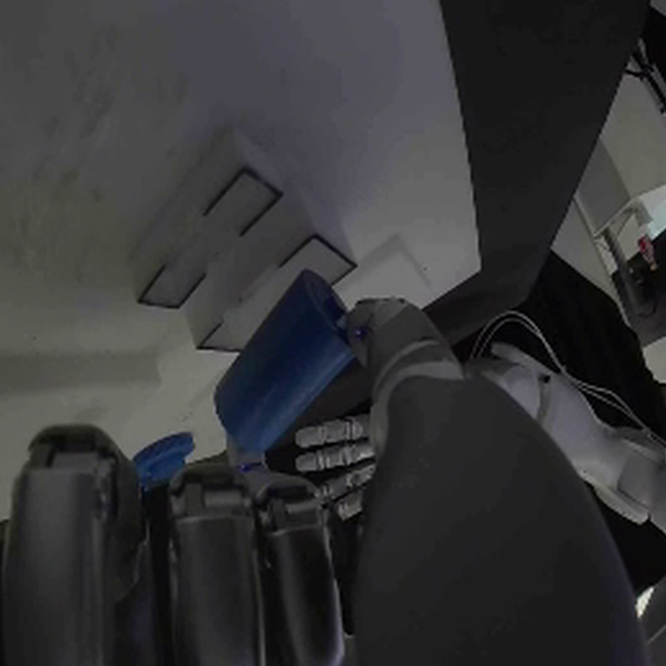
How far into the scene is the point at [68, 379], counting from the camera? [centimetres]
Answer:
about 12.2 centimetres
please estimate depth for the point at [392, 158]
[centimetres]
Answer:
about 13.8 centimetres
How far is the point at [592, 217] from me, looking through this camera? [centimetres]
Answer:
about 126.6 centimetres
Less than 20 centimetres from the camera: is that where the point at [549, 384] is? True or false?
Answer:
false
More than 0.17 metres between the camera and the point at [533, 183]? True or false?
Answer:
true
